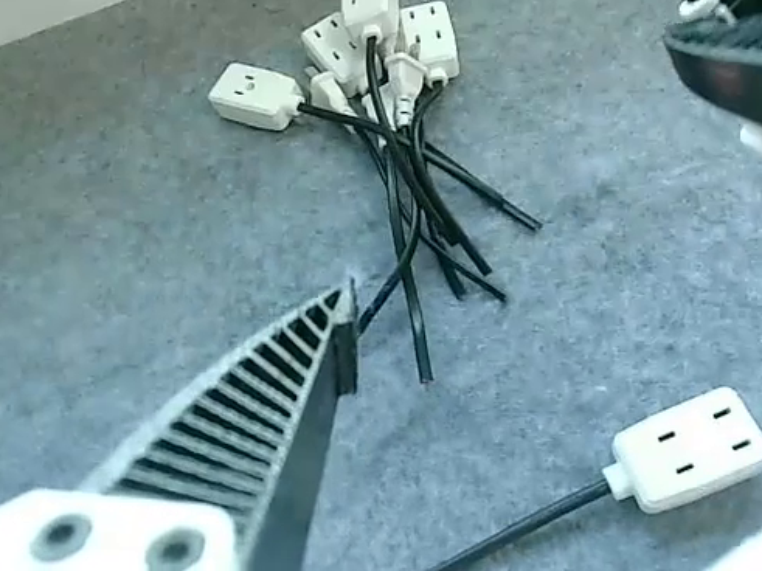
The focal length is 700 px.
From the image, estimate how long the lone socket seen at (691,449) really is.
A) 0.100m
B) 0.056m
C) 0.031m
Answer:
B
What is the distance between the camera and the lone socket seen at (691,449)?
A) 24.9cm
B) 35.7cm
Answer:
A
